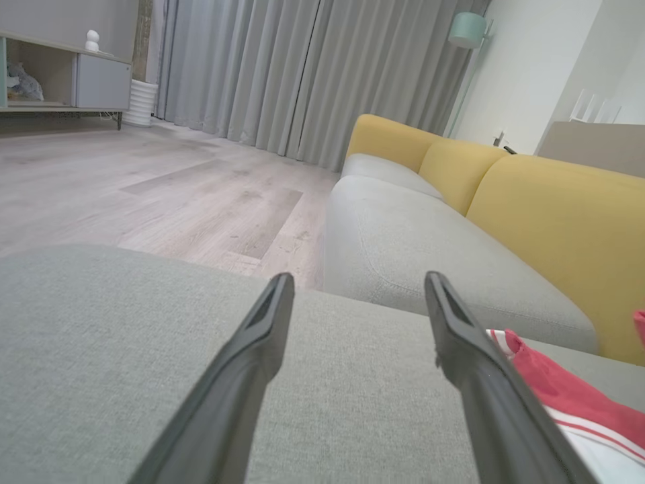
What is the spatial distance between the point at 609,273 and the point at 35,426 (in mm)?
984

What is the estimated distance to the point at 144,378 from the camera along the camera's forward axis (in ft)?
0.748

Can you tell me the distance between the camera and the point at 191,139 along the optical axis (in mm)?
3083

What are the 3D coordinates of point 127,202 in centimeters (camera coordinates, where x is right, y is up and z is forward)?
(-80.6, 16.5, 143.8)

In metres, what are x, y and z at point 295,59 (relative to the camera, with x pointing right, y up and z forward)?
(-0.259, 1.820, 3.360)

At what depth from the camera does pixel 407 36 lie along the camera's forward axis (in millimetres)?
3223

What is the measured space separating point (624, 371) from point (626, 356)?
0.268 meters

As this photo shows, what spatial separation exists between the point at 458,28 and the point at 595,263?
2.789 metres

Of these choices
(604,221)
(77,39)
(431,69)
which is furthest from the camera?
(431,69)

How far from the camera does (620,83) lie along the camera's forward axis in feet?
4.970

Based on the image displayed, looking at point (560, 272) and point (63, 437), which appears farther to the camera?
point (560, 272)

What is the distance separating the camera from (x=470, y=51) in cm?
321.8

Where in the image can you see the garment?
(592, 417)

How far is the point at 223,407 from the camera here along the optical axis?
0.203 ft

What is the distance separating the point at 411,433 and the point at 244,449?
205 millimetres

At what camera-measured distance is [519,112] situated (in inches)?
77.26

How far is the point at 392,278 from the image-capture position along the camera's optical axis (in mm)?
597
